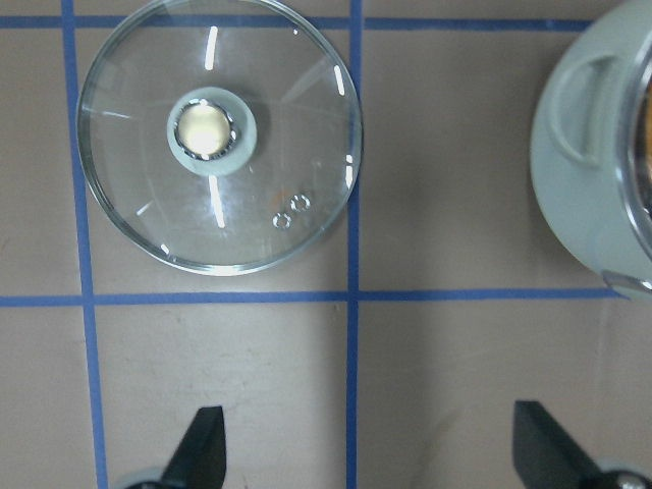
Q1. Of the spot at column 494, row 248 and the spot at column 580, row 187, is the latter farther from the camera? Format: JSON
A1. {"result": false}

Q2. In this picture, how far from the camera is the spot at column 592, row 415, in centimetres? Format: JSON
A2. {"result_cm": 45.6}

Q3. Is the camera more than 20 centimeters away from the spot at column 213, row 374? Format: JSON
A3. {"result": true}

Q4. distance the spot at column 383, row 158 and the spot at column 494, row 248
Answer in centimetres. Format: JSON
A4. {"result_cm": 13.0}

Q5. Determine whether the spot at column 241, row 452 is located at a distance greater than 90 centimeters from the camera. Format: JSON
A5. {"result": false}

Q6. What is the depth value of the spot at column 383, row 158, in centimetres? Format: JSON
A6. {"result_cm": 41.3}

